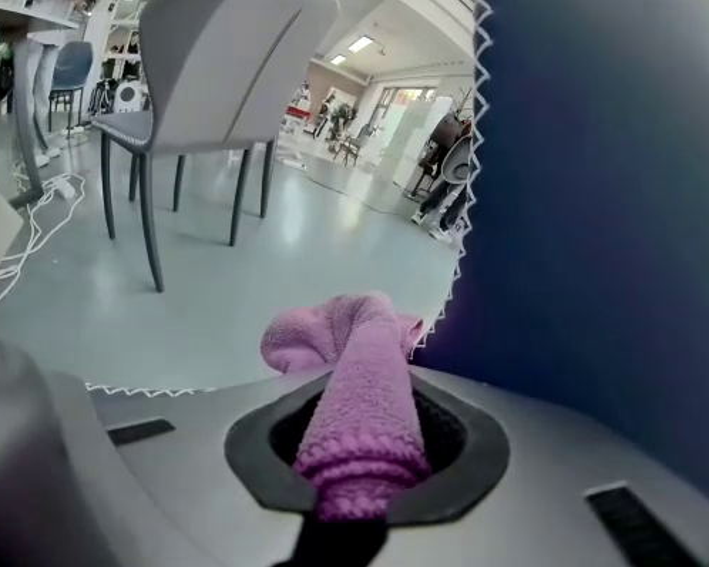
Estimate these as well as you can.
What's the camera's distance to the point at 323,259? 37.6 in
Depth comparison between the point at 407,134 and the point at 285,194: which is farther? The point at 407,134
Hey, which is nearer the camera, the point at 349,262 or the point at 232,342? The point at 232,342
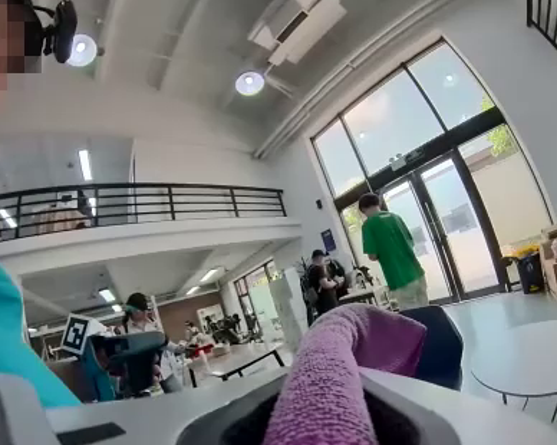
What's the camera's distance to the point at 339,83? 161.9 in
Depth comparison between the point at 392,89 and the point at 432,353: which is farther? The point at 392,89
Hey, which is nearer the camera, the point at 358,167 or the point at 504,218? The point at 504,218
